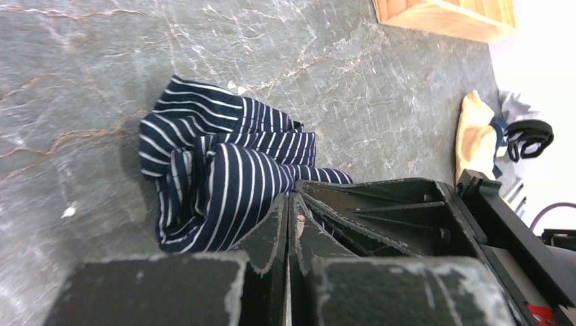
Determine if the end effector, advanced 50 centimeters along its pointing direction, would still be short of the wooden tray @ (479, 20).
A: Yes B: No
Answer:
B
For the wooden tray, what's the left/right correction for the gripper?
A: right: 25.9 centimeters B: left: 25.9 centimeters
Answer:
A
The navy striped underwear within 2 centimeters of the fingers' ends?
A: Yes B: No
Answer:
B
